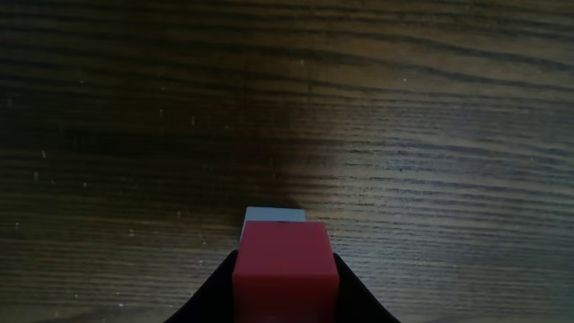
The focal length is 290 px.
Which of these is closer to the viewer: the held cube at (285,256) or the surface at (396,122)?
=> held cube at (285,256)
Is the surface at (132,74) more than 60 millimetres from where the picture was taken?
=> Yep.
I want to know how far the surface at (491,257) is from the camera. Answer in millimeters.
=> 141
